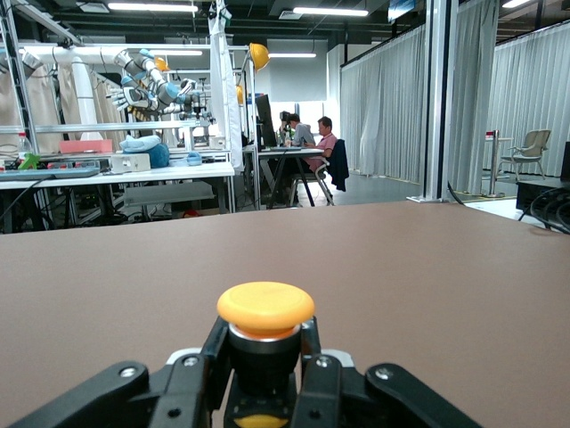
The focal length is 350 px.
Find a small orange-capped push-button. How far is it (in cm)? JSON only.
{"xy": [265, 309], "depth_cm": 11.9}
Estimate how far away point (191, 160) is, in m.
2.122
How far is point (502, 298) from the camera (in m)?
0.298
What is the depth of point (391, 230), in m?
0.504
